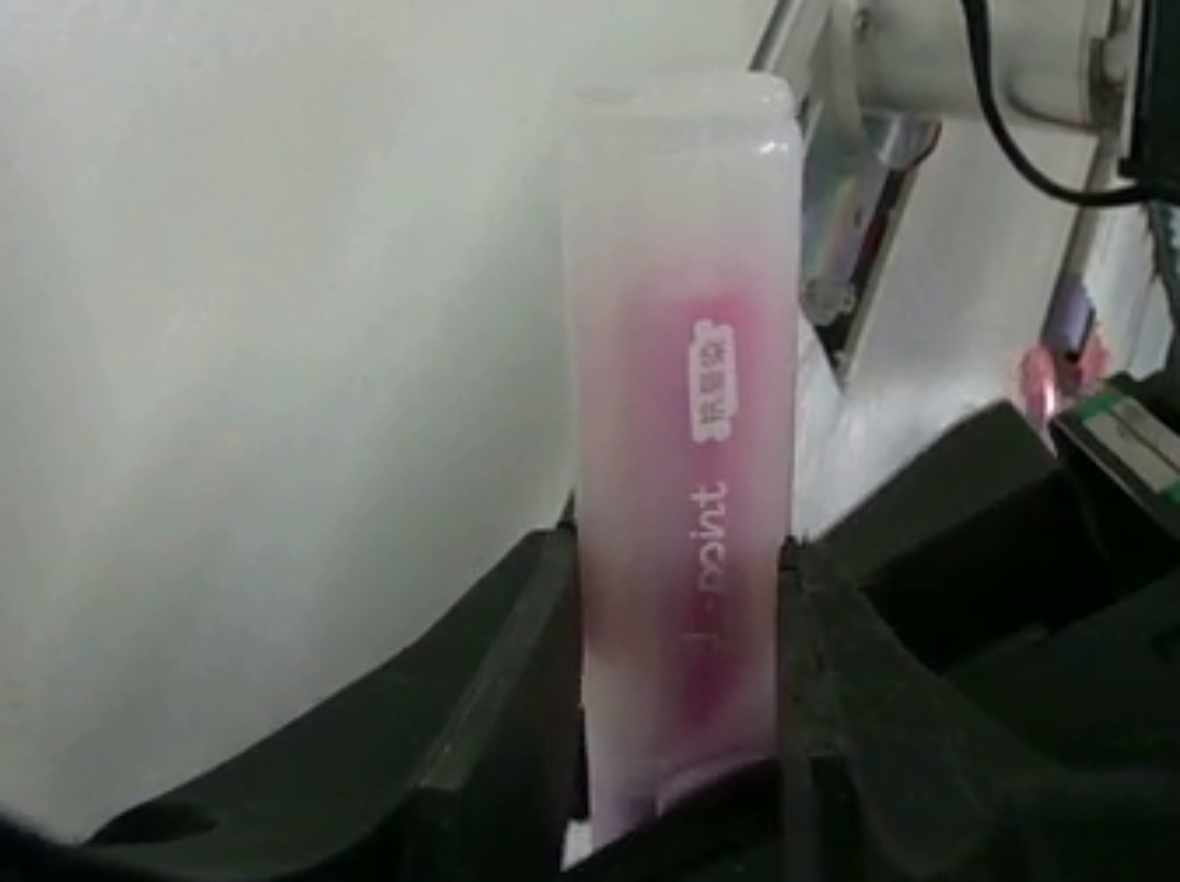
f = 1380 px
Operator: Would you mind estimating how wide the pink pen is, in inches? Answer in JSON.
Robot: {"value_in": 0.8}
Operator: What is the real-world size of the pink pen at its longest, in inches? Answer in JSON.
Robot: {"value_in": 2.9}
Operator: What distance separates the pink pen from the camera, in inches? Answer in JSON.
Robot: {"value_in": 4.8}
